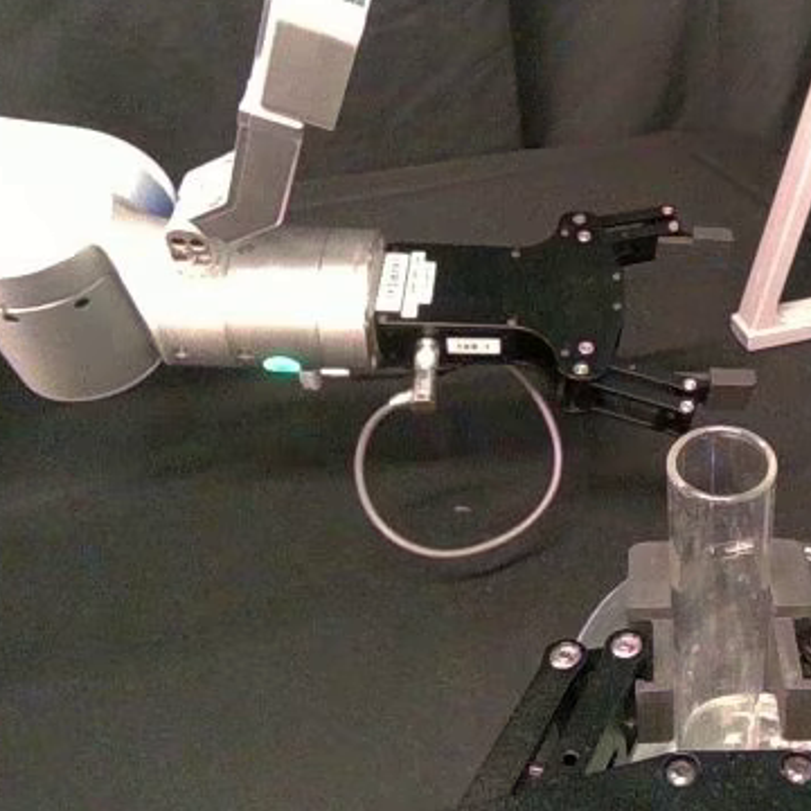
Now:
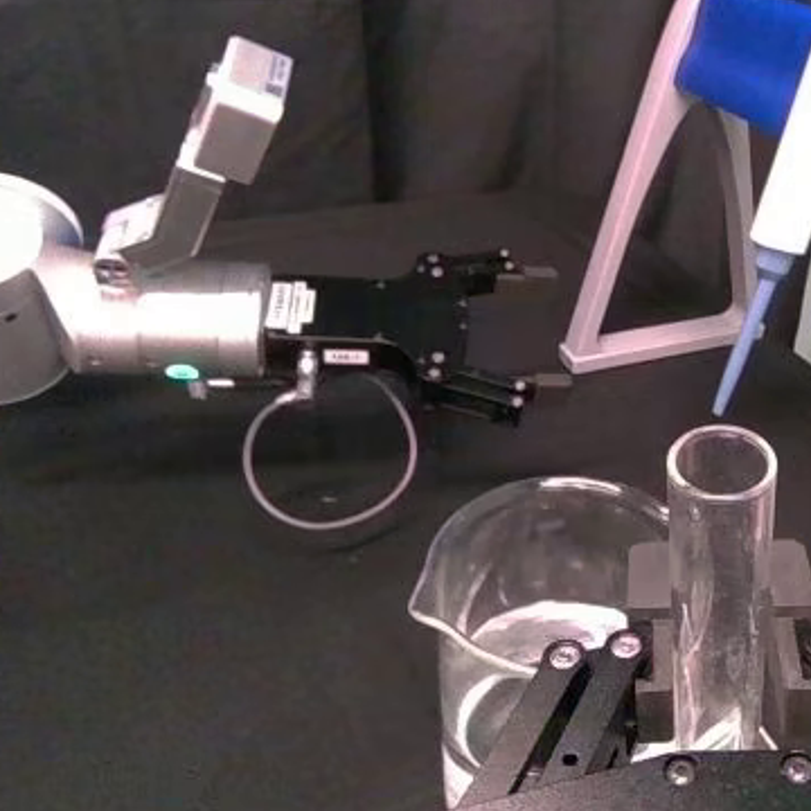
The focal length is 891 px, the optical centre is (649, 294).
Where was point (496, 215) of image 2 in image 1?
[656, 159]
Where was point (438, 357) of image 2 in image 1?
[585, 347]
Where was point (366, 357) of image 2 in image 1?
[497, 346]
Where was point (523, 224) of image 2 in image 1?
[686, 169]
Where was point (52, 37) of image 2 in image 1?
out of view
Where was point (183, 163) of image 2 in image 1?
[249, 105]
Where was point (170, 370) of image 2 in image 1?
[267, 363]
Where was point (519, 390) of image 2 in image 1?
[688, 390]
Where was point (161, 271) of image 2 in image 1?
[249, 243]
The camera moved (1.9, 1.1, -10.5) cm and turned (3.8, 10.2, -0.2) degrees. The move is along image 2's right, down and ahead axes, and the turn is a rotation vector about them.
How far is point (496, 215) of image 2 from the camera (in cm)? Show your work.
Same point in image 1: (656, 159)
Lens distortion: small
Corrected for the turn = (656, 159) rotated by (-3.8, -10.2, 0.2) degrees = (497, 217)
Disparity in y = 217 - 215 = 2 px, too small to triangulate
Depth ≈ 87.4 cm
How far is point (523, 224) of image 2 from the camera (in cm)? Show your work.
Same point in image 1: (686, 169)
Lens distortion: small
Corrected for the turn = (686, 169) rotated by (-3.8, -10.2, 0.2) degrees = (527, 228)
Disparity in x = 527 - 523 = 4 px, too small to triangulate
Depth ≈ 85.8 cm
